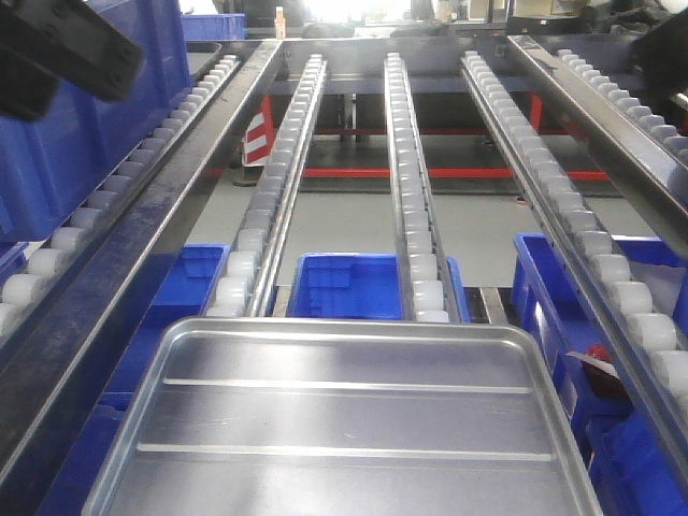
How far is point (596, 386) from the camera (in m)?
0.79
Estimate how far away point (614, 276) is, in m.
0.42
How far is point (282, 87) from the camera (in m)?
1.06
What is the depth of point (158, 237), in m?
0.43
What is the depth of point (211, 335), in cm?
34.9
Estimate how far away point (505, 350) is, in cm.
34.4
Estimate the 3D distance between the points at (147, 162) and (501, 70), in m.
0.73
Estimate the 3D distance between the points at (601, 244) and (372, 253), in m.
1.86
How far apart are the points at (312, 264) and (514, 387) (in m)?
0.81
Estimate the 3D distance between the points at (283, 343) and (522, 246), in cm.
87.7
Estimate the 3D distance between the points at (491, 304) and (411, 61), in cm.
55.4
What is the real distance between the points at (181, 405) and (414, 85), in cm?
88.7
